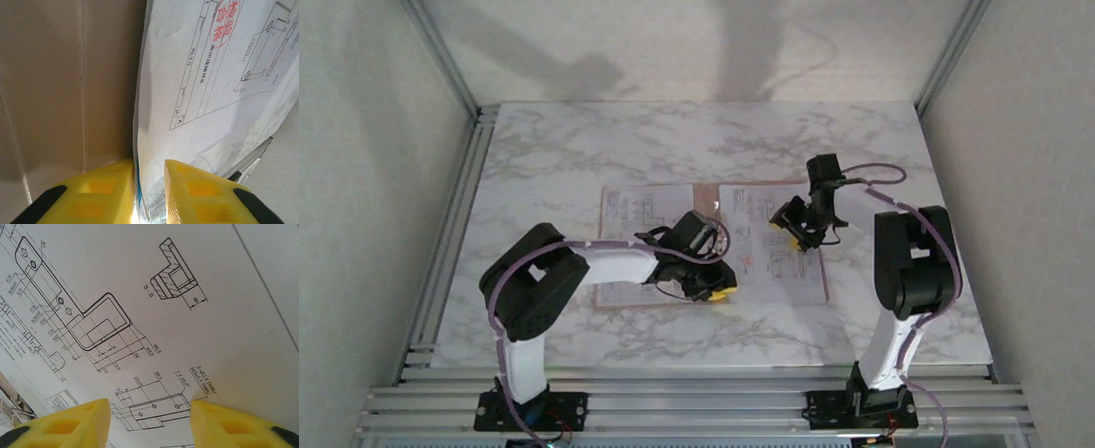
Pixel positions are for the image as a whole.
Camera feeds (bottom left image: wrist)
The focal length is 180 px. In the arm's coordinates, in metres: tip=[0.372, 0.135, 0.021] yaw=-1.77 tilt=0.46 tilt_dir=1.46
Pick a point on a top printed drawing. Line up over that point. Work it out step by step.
Top printed drawing: at (140, 294)
Going straight down, the gripper lands at: (157, 397)
Offset right in the image ≈ -0.008 m
Offset up in the image ≈ 0.055 m
Image right, in the arm's axes = (cos(yaw), sin(yaw)) = (cos(-1.77), sin(-1.77)) = (-0.198, -0.980)
Image up, in the arm's axes = (-sin(yaw), cos(yaw)) = (0.980, -0.198)
Move = offset right × image right + offset up × image up = -0.008 × (-0.198, -0.980) + 0.055 × (0.980, -0.198) = (0.055, -0.003) m
New position = tip + move = (0.372, 0.135) + (0.055, -0.003) = (0.427, 0.132) m
Length of the move = √(0.055² + (-0.003)²) = 0.055 m
Already lined up (within 0.02 m)? 0.055 ≥ 0.02, so no
